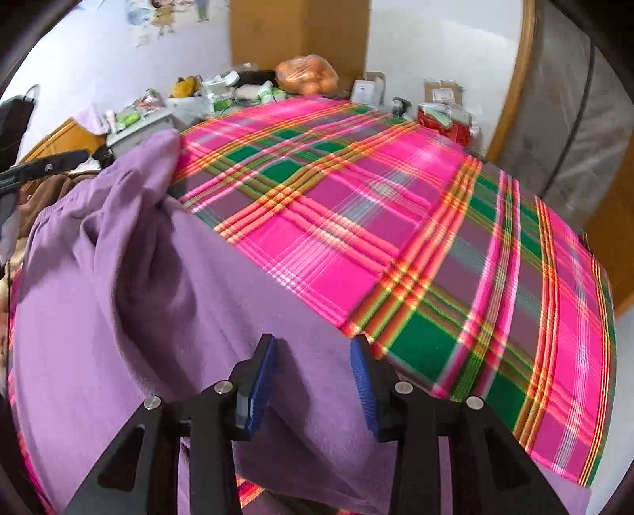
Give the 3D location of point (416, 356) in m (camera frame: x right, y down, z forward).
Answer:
(0.053, 0.041, 0.114)

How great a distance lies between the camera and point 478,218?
18.6cm

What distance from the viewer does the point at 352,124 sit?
0.305 metres

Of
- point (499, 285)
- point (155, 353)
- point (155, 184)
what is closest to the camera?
point (155, 353)

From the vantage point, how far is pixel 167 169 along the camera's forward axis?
0.207m

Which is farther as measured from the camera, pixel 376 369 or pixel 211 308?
pixel 211 308

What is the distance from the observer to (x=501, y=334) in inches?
4.69

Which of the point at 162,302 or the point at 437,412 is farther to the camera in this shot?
the point at 162,302

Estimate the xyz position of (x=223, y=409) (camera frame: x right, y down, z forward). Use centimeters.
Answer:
(-2.9, 4.2, 6.6)

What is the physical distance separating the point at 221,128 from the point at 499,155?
56.69 inches

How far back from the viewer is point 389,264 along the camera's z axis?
0.489 ft

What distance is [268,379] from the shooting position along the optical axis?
0.091 metres

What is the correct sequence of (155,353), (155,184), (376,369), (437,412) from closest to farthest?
(437,412)
(376,369)
(155,353)
(155,184)

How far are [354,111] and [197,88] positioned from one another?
1.397m

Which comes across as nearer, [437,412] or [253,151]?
[437,412]

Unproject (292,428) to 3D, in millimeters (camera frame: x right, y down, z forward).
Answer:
(-9, 66, 93)

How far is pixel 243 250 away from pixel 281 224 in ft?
0.111

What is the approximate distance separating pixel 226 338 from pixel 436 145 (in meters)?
0.357

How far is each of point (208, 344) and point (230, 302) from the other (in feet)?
0.085

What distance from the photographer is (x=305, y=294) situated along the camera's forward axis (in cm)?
13.5

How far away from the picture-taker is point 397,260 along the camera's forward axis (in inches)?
5.97

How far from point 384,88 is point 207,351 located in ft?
5.717

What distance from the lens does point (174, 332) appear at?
0.388ft
